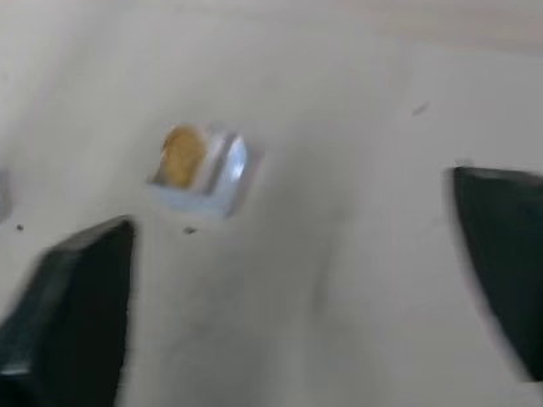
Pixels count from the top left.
[request] Quick one: depth of the spot at pixel (x=49, y=164) in meters? Roughly is fine.
[reply] ~0.21 m
[request] Tell me the distance from the viewpoint to the spot at pixel (x=129, y=4). (Unit: meters) Roughly is fine.
[reply] ~0.26 m
[request] The spot at pixel (x=497, y=202) — depth in meters? Roughly is fine.
[reply] ~0.09 m
[request] Can you tell me which is farther away, the spot at pixel (x=171, y=101) or the spot at pixel (x=243, y=366)?
[reply] the spot at pixel (x=171, y=101)
[request] Distance of the spot at pixel (x=171, y=101) relative to the spot at pixel (x=243, y=366) in meters? Roughly is fine.
[reply] ~0.12 m
[request] Judge whether the spot at pixel (x=202, y=191) lies more than 0.1 m away from the camera. (Y/N)
[reply] Y
[request] dist the spot at pixel (x=497, y=202) to the spot at pixel (x=49, y=164) in meters? Roughly is fine.
[reply] ~0.18 m
